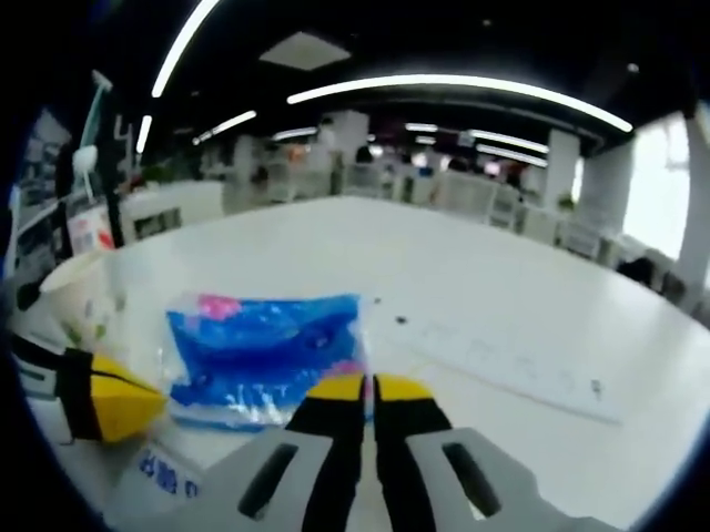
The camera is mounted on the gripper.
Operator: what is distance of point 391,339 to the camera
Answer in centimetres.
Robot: about 17.7 cm
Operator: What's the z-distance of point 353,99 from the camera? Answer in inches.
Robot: about 153.1 in
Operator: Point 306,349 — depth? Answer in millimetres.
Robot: about 136 mm
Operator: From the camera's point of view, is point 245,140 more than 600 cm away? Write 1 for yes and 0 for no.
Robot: 0
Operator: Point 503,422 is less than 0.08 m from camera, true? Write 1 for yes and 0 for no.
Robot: 0
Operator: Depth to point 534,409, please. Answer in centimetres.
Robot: about 10.9 cm
